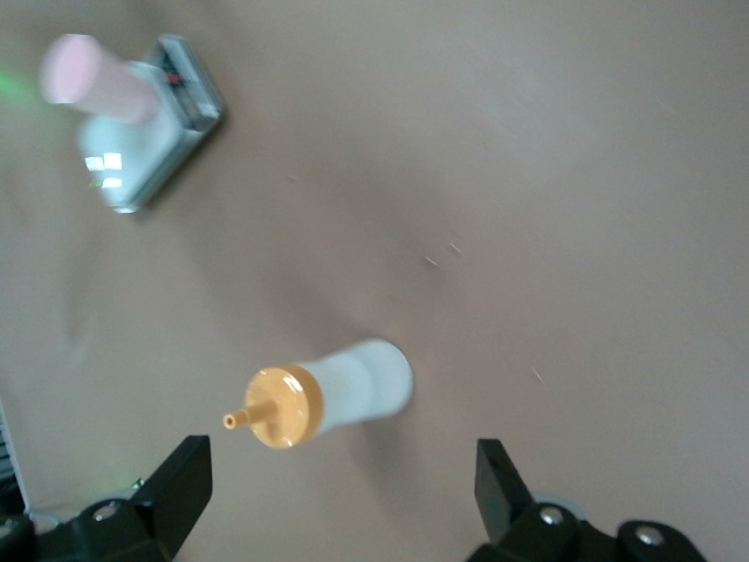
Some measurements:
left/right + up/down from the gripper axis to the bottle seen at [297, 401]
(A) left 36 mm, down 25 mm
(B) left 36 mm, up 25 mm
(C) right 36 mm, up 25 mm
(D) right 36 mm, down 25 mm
A
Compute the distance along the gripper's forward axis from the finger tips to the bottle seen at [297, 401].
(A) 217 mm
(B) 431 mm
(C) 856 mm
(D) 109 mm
D
